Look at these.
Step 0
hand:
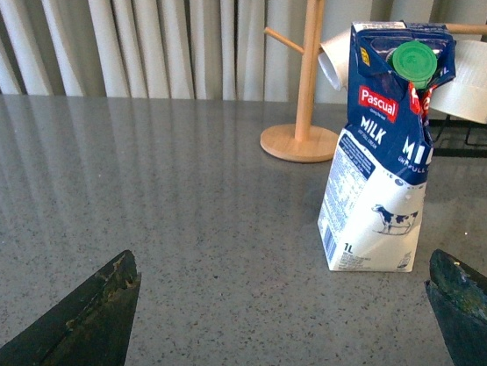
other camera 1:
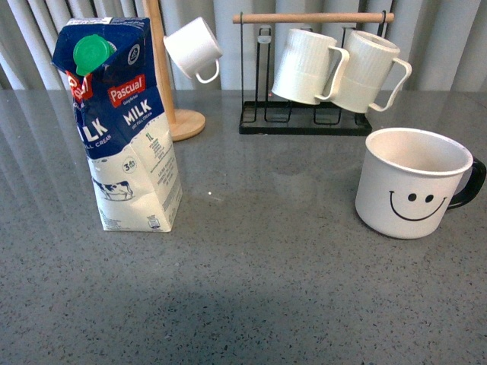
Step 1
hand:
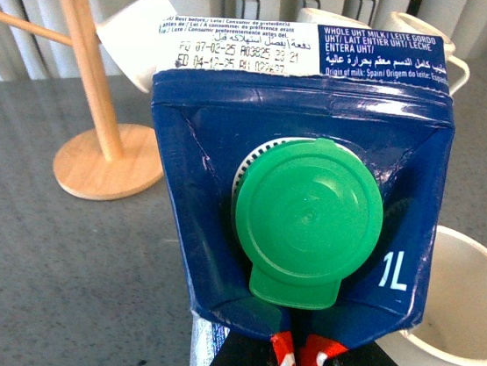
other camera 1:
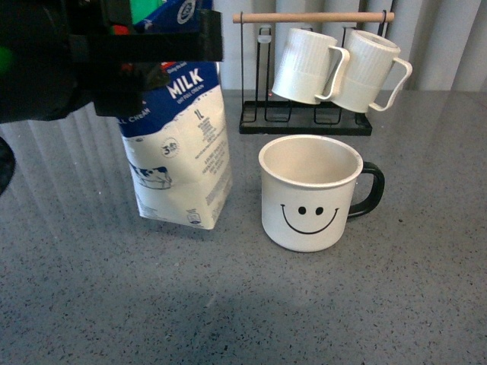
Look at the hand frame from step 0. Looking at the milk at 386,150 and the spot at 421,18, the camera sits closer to the milk at 386,150.
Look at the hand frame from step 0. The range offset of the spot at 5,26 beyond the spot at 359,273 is 38.8 cm.
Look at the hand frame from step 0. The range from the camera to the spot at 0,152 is 49.9 cm.
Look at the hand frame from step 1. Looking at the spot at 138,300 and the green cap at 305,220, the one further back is the spot at 138,300.
